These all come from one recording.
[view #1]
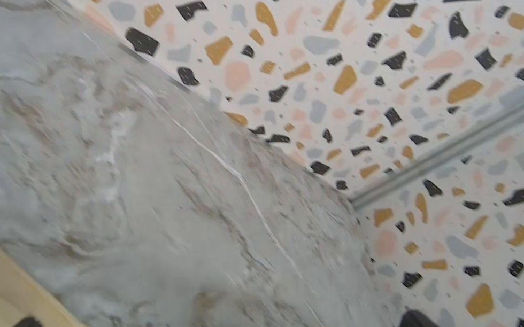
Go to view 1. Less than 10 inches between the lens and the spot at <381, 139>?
No.
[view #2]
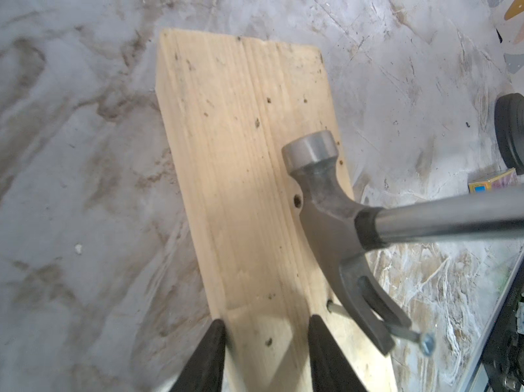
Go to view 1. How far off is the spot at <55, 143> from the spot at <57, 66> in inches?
Approximately 4.2 inches.
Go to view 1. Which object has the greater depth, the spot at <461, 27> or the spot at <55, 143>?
The spot at <461, 27> is further.
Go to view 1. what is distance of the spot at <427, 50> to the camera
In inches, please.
Roughly 26.8 inches.
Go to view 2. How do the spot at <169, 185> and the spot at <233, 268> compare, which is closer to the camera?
The spot at <233, 268>, I think.
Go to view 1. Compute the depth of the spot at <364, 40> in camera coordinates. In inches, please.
25.2 inches.
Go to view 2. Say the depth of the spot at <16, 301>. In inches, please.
Somewhere near 3.3 inches.
